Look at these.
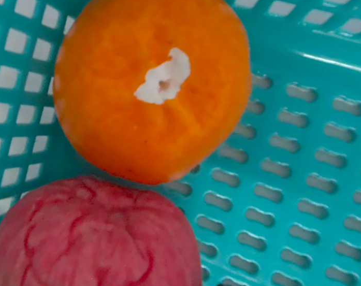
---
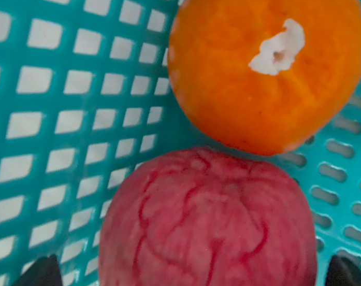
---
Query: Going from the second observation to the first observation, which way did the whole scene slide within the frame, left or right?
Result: left
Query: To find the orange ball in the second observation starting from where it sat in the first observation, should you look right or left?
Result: right
